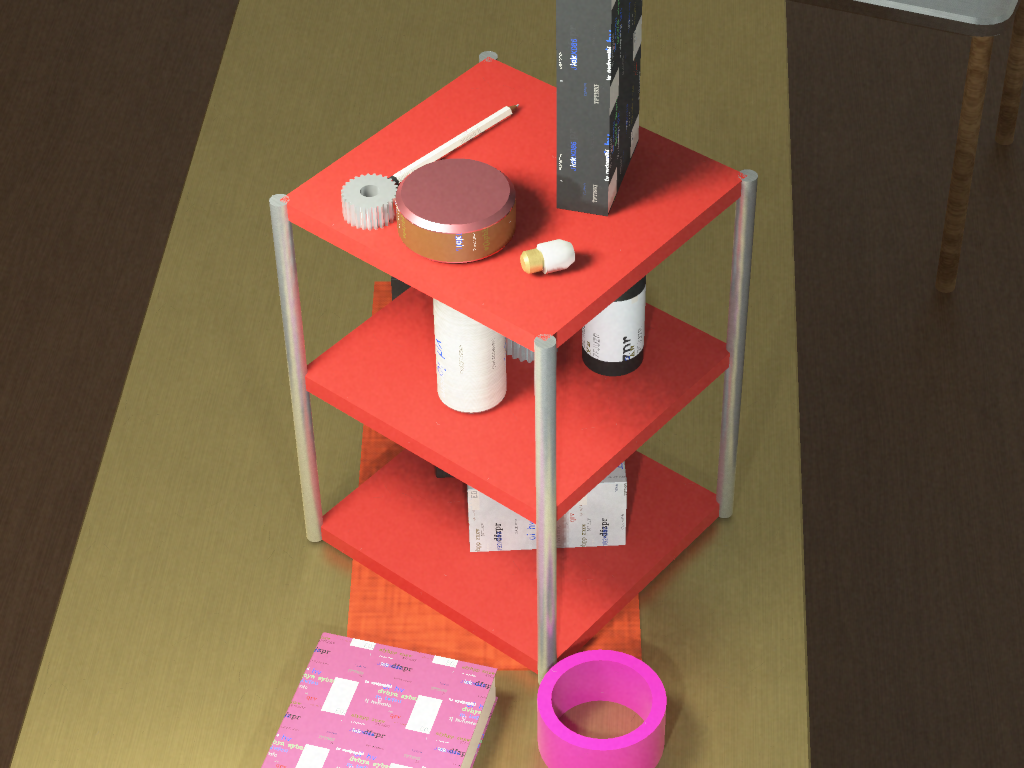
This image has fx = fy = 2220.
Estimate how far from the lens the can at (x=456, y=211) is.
155 centimeters
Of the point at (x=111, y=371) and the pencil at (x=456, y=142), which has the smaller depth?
the pencil at (x=456, y=142)
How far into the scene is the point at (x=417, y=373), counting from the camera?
173 centimeters
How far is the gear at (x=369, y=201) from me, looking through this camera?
158 centimeters
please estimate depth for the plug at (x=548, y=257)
154 centimeters
